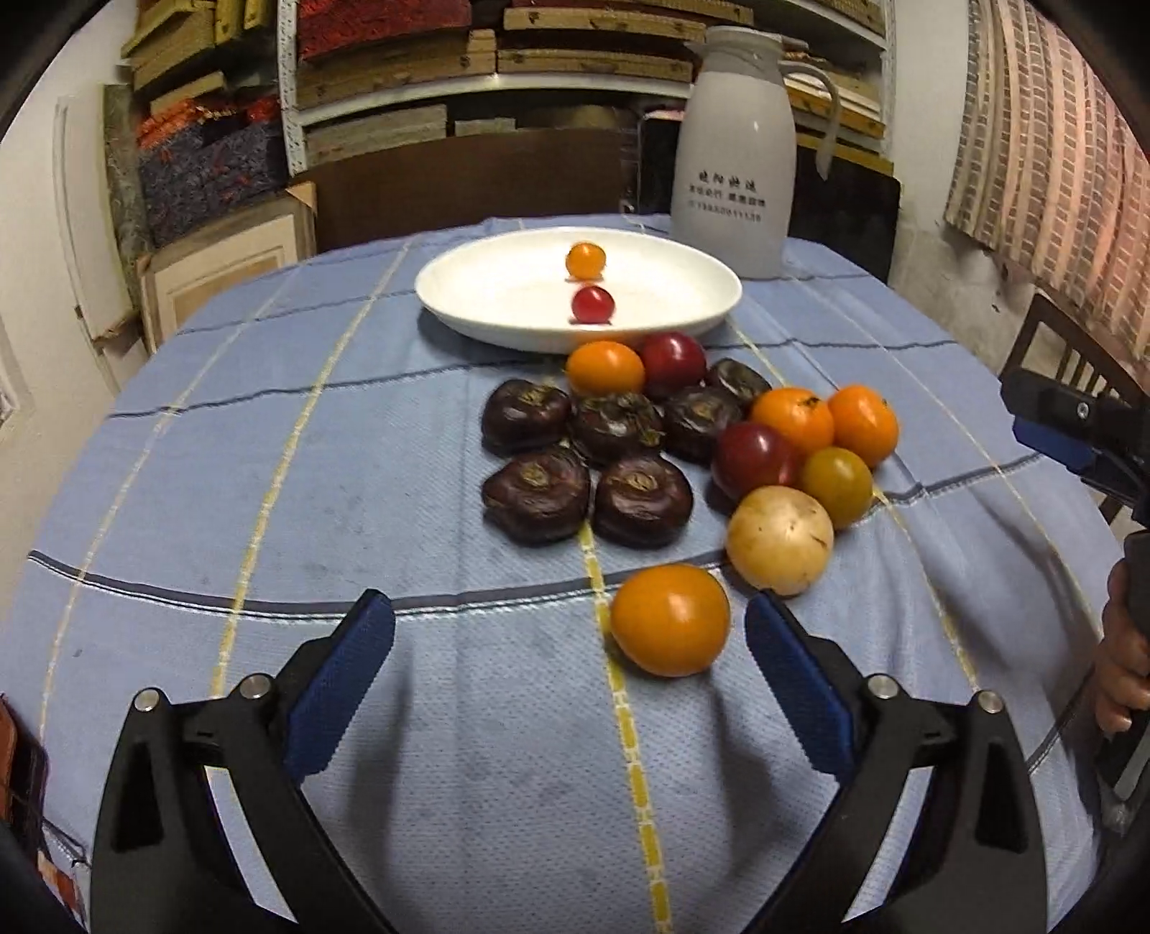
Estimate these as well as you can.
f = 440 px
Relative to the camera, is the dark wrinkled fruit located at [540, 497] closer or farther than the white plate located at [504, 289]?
closer
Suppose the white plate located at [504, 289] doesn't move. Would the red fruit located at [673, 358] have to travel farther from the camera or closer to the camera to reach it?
farther
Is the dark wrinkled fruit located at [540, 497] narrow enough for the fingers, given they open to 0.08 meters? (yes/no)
Yes.
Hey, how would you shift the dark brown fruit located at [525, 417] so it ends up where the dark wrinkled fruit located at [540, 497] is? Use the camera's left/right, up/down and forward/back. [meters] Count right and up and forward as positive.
[0.01, -0.04, -0.04]
